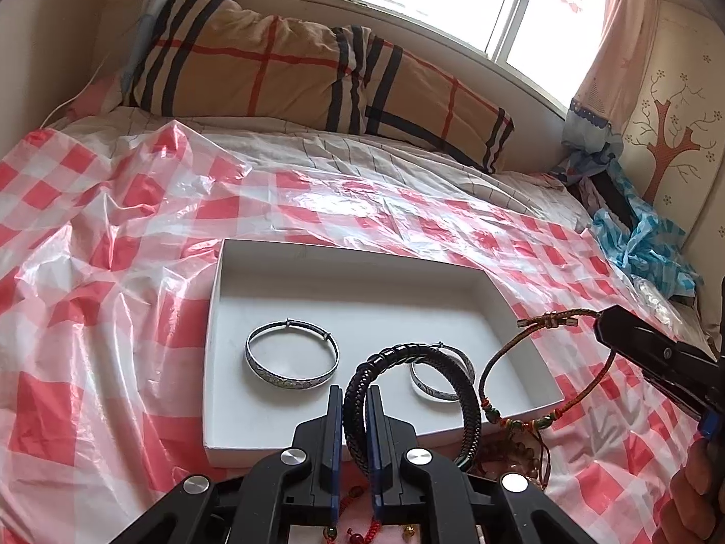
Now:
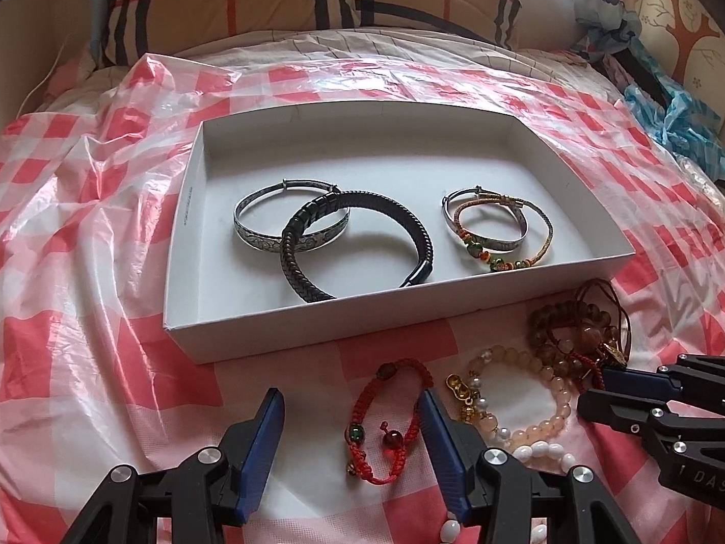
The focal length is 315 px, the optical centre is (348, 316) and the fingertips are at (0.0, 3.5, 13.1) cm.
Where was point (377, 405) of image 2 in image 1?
[347, 515]
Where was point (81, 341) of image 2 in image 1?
[102, 422]
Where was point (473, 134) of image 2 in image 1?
[443, 285]
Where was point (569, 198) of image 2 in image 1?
[515, 349]
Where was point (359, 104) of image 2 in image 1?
[355, 254]
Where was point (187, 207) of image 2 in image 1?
[211, 328]
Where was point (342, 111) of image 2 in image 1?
[341, 257]
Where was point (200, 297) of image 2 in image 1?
[214, 412]
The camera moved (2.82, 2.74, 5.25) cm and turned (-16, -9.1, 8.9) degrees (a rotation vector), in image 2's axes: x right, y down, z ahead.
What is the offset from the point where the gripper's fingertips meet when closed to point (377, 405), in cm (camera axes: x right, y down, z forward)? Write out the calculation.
In image 1: (347, 515)
Lens distortion: too large to triangulate
Depth by eye ~ 12.9 cm
Right of the camera ~ 1.2 cm
Down from the camera ~ 3.8 cm
From the fingertips = (right, down, depth) - fingertips = (1.2, 3.8, 12.9) - (0.0, 3.5, 13.1) = (1.2, 0.3, -0.2) cm
Between the fingers? yes
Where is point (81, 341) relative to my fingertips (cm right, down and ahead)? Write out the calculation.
In image 1: (102, 422)
Lens distortion: too large to triangulate
Depth by eye ~ 12.3 cm
Right of the camera ~ -14.4 cm
Down from the camera ~ 1.4 cm
From the fingertips = (right, down, depth) - fingertips = (-14.4, 1.4, 12.3) - (0.0, 3.5, 13.1) = (-14.4, -2.1, -0.8) cm
Between the fingers? no
